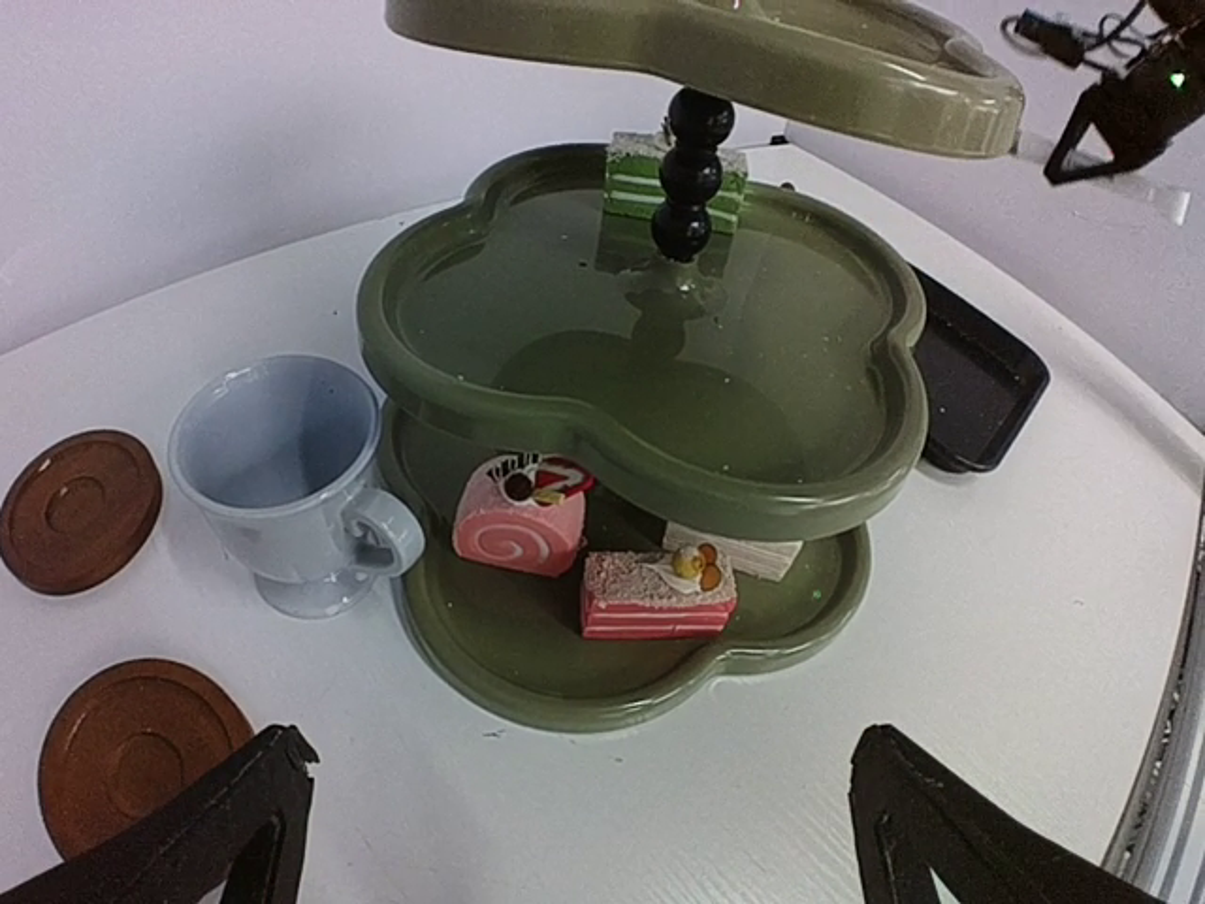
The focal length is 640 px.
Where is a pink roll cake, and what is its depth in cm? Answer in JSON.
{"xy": [499, 532], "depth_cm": 28.3}
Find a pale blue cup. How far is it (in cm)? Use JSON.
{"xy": [273, 443], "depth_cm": 26.9}
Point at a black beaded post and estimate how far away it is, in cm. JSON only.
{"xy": [701, 117], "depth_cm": 19.3}
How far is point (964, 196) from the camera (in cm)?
71.3
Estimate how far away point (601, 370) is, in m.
0.215
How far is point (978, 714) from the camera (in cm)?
27.1
